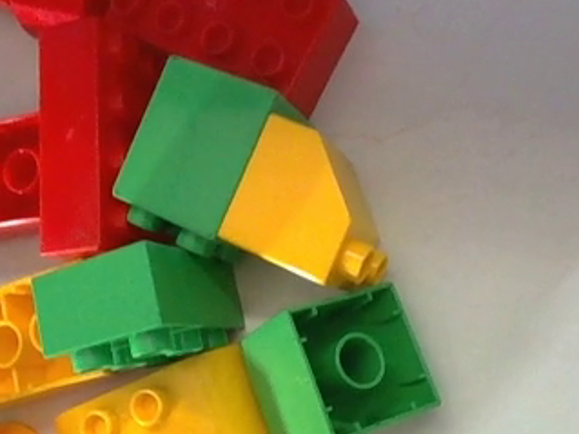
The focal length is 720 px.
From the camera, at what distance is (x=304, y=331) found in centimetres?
16.9

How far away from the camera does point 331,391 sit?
0.166 meters

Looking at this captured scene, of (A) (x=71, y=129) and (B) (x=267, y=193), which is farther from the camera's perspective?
(A) (x=71, y=129)

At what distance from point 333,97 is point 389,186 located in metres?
0.030

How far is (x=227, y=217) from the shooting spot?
6.56 inches

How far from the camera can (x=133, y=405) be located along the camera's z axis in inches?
6.90

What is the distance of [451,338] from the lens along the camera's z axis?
0.177 m

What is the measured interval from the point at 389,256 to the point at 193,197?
53 millimetres

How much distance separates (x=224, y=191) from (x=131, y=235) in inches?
1.33

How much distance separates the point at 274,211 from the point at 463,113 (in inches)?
2.28

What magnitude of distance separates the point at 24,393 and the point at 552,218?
0.475ft

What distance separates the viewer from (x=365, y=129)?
7.57 inches

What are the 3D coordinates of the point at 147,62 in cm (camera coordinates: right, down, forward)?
(-3.8, -4.2, 19.3)

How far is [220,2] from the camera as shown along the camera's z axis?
190 mm

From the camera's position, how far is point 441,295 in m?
0.179

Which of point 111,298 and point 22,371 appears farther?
point 22,371

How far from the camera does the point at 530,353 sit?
17.0cm

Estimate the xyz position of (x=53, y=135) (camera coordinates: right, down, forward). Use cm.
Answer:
(-6.3, -2.2, 18.7)

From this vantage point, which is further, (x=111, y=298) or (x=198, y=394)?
(x=198, y=394)

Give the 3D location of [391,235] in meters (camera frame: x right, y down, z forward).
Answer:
(0.026, 0.005, 0.185)

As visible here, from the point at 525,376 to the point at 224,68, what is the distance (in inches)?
4.22
